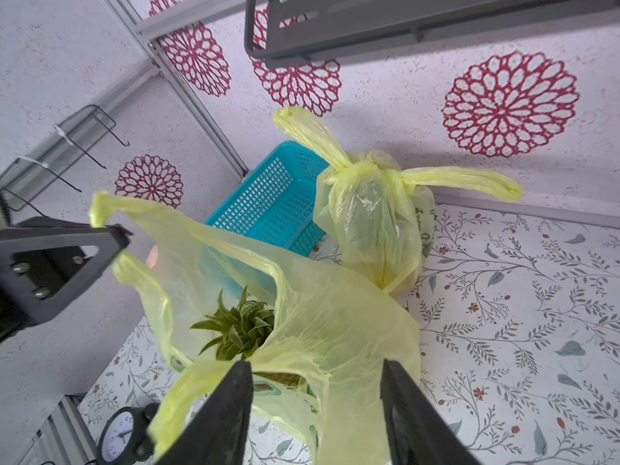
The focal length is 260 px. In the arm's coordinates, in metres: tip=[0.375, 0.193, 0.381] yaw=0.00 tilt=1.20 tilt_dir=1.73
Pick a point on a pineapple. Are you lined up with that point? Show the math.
Pineapple: at (241, 327)
Where the gripper would land if it went straight down: (419, 443)
Gap right in the image ~ -0.174 m
Gap up in the image ~ 0.102 m
Image right, in the arm's axes = (cos(yaw), sin(yaw)) = (cos(0.00), sin(0.00)) = (1.000, 0.000)
Image up, in the arm's axes = (-sin(yaw), cos(yaw)) = (0.000, 1.000)
Move = gap right * image right + gap up * image up = -0.174 * (1.000, 0.000) + 0.102 * (0.000, 1.000) = (-0.174, 0.102) m
Goal = tip + move = (0.375, 0.193) + (-0.174, 0.102) = (0.201, 0.295) m
Distance to move = sqrt((-0.174)**2 + 0.102**2) = 0.202 m
Lined up (within 0.02 m)? 0.202 >= 0.02, so no
